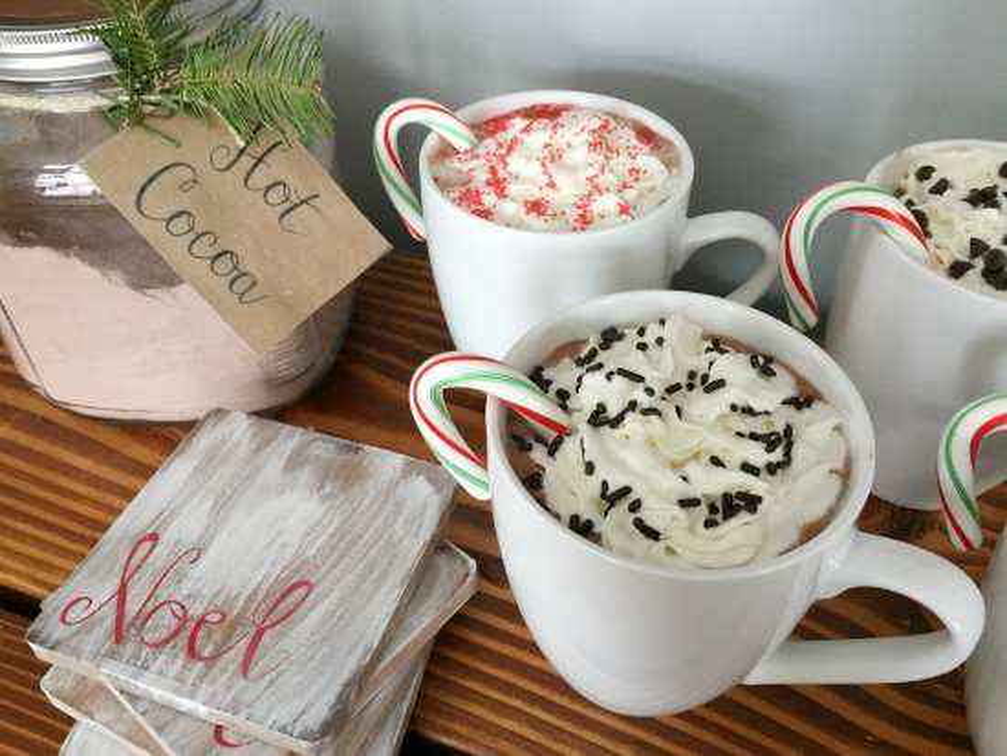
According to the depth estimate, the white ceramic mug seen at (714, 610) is two hundred fifty-two millimetres from the camera.
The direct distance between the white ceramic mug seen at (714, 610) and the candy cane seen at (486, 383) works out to seventy-six millimetres.
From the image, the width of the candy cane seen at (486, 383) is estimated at thirty-seven millimetres.
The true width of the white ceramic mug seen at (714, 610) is ninety-seven millimetres.
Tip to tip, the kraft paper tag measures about seventy-nine millimetres.
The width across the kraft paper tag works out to fifty millimetres.
